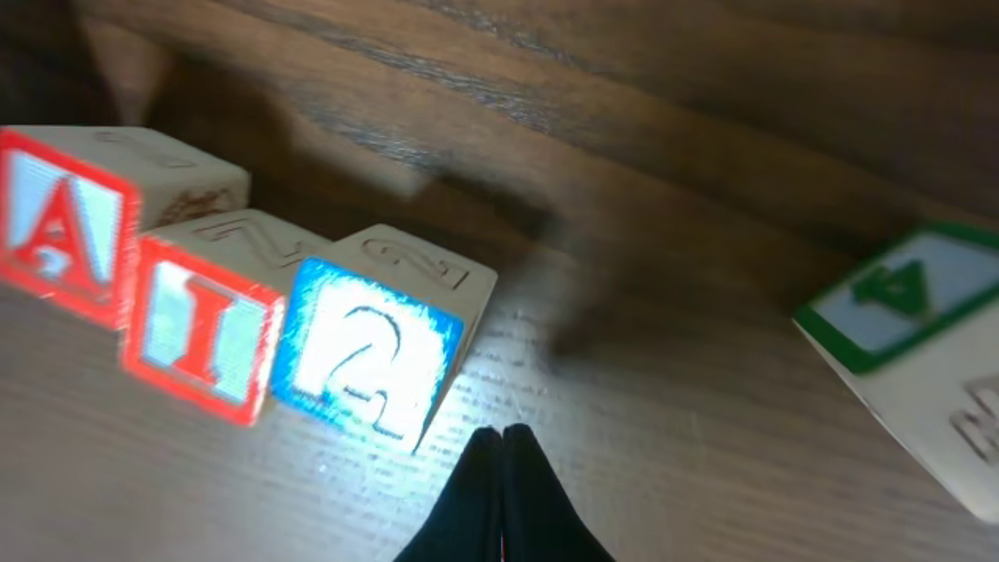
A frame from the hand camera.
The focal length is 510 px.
Q1. the cube seen at x=391, y=295 how wide
A1. Somewhere near 0.030 metres.

